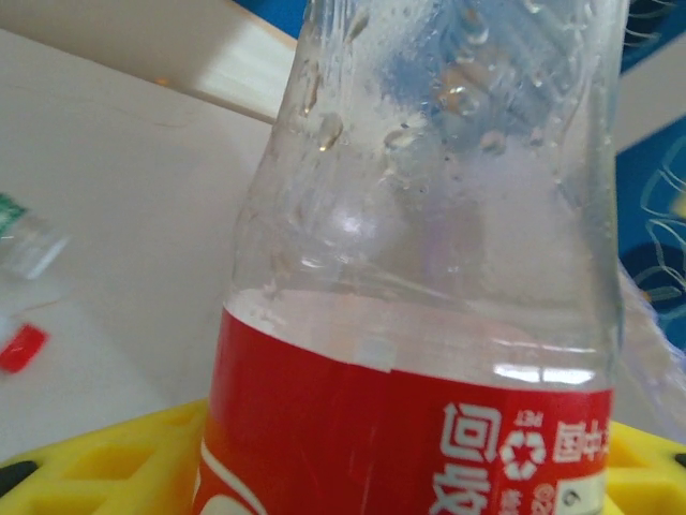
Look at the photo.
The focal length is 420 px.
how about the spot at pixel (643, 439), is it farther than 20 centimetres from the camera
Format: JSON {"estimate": false}
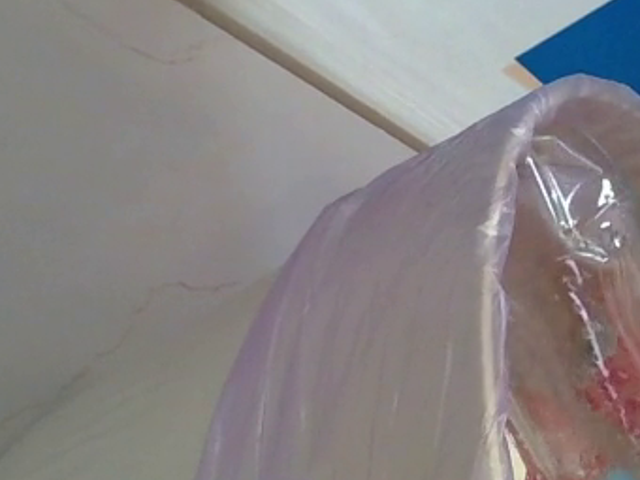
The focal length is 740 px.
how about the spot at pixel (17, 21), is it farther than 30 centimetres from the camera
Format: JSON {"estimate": true}
